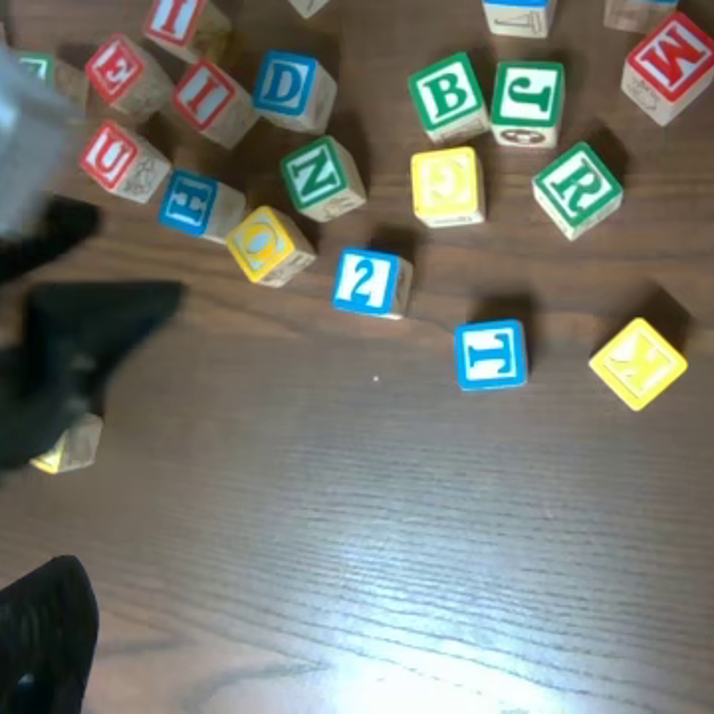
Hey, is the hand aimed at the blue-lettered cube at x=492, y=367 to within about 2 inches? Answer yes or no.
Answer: No.
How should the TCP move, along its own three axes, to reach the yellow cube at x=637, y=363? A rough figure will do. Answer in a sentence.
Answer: Measured from the fingertips in the tool frame, the yellow cube at x=637, y=363 lies 4 inches right, 2 inches down and 7 inches forward.
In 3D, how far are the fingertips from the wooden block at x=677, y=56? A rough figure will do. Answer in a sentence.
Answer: The wooden block at x=677, y=56 is located 11 inches from the end effector's fingertips.
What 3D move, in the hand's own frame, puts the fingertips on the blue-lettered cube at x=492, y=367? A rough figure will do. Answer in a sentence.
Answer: In the end effector's own frame, reaching the blue-lettered cube at x=492, y=367 takes a move of 2 inches right, 2 inches down and 8 inches forward.
